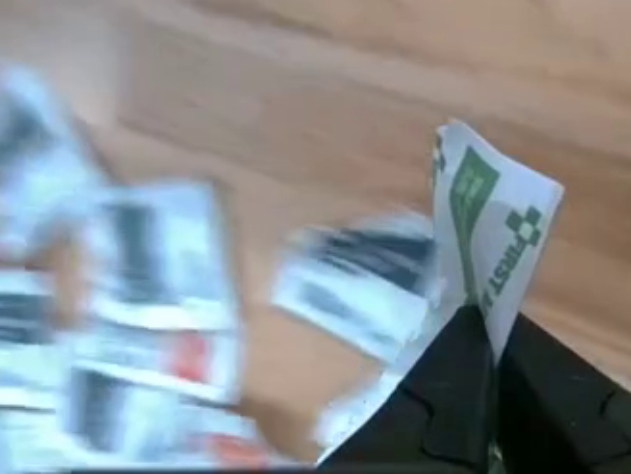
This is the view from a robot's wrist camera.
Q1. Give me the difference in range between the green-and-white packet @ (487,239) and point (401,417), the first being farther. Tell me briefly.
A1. Something like 3.2 cm.

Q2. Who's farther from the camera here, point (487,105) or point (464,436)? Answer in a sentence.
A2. It's point (487,105).

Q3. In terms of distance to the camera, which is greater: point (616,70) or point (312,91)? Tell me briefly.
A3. Farther: point (312,91)

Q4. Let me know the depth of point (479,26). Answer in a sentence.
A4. The camera is 16.3 cm from point (479,26).

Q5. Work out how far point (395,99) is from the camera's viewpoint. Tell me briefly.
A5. Approximately 17.8 cm.

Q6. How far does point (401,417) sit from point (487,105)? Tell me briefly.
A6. 12.0 cm

